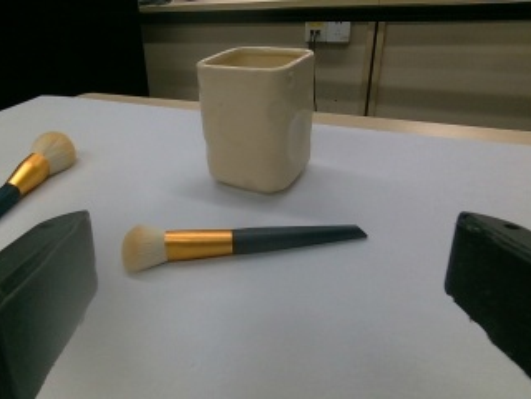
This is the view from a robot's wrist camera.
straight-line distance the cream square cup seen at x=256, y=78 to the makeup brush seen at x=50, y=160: 9 in
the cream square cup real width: 4 in
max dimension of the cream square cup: 5 in
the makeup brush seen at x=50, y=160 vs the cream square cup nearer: The cream square cup
